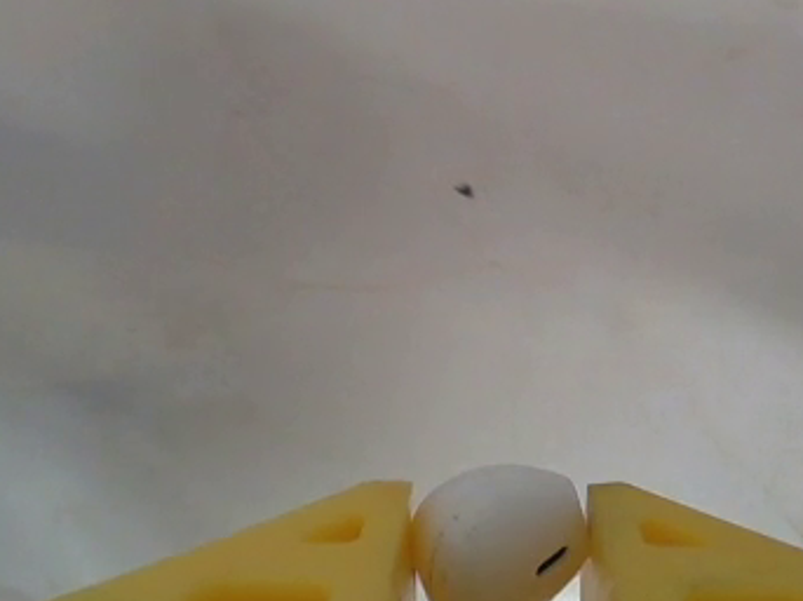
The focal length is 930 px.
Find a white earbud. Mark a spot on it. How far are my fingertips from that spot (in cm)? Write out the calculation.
Where the fingertips would meet: at (504, 529), depth: about 9.4 cm
White earbud: at (498, 534), depth: about 7.8 cm
Forward = object depth - fingertip depth = 7.8 - 9.4 = -1.6 cm
Right of the fingertips: about -0.1 cm
Down from the fingertips: about -0.5 cm
Total distance = sqrt(forward^2 + right^2 + down^2) = sqrt((-1.6)^2 + (-0.1)^2 + (-0.5)^2) = 1.7 cm
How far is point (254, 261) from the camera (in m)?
0.210
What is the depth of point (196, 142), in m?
0.222
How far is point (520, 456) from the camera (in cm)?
17.3
